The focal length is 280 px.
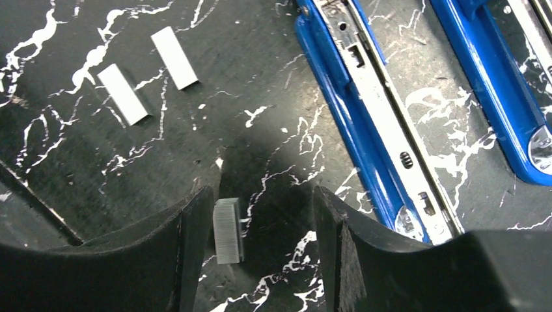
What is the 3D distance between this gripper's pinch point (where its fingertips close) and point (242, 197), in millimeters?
24

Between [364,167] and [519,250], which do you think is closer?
[519,250]

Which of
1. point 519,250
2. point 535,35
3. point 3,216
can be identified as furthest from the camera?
point 3,216

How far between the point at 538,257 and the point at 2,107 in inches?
9.66

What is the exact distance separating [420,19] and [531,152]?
9.4cm

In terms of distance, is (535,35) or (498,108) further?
(498,108)

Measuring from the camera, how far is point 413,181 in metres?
0.135

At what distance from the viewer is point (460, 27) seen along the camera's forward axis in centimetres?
14.9

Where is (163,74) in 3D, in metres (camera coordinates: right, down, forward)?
(-0.067, -0.050, 0.165)

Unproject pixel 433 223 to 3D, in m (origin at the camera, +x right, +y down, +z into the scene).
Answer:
(0.076, 0.031, 0.135)

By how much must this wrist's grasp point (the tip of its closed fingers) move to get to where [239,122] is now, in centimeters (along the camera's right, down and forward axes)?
(-1.4, -3.9, 1.6)

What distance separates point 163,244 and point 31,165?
0.494 ft

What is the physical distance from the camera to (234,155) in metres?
0.167

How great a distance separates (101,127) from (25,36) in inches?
2.79

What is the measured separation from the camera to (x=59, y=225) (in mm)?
180

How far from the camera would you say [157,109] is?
0.167 meters

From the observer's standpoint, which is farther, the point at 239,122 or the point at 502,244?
the point at 239,122

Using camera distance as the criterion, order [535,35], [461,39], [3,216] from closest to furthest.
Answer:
[535,35]
[461,39]
[3,216]

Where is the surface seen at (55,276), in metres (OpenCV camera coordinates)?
(-0.037, 0.019, 0.046)

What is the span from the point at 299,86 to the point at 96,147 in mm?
128

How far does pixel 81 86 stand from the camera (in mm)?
168

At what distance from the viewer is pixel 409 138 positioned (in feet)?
0.443

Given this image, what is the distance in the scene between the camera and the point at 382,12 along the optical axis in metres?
0.158

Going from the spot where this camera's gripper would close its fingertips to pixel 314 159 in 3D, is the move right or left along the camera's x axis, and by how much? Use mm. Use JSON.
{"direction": "right", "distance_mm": 30}

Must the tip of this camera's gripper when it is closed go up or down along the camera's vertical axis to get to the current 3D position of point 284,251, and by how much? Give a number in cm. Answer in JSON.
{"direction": "down", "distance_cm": 3.8}

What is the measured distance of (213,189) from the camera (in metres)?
0.169

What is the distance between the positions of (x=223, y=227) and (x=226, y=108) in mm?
69
